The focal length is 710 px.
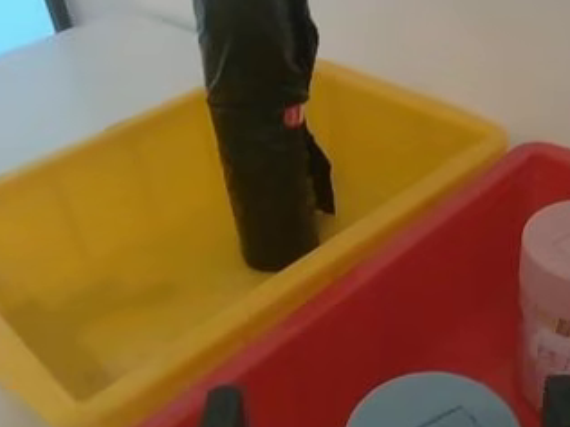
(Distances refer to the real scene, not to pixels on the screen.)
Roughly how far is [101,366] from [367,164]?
0.18 meters

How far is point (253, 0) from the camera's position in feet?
0.96

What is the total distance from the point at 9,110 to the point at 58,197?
0.25 metres

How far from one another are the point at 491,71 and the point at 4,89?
16.05 inches

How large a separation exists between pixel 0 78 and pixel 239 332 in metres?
0.48

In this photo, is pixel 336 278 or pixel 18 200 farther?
pixel 18 200

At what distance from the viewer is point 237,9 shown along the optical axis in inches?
11.58

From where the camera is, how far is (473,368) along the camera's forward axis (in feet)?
1.00

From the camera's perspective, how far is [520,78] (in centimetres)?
43.3

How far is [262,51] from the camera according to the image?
0.31 metres

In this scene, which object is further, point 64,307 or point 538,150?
point 64,307

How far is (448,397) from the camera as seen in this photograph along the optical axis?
0.641 feet

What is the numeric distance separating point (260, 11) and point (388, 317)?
0.442 ft

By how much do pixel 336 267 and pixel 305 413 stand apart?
0.187ft

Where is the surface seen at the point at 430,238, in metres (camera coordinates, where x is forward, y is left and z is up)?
(0.283, -0.059, -0.010)

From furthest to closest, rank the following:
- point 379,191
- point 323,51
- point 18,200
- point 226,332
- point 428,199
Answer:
point 323,51 → point 379,191 → point 18,200 → point 428,199 → point 226,332

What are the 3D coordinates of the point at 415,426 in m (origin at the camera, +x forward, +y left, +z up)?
(0.190, -0.036, -0.059)

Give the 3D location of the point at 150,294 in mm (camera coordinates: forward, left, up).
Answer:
(381, 69, -43)

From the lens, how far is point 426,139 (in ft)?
1.21

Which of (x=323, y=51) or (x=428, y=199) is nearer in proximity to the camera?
(x=428, y=199)

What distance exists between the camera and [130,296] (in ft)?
1.25

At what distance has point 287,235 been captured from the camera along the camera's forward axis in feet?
1.21

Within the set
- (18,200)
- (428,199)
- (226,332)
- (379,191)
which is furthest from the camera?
(379,191)
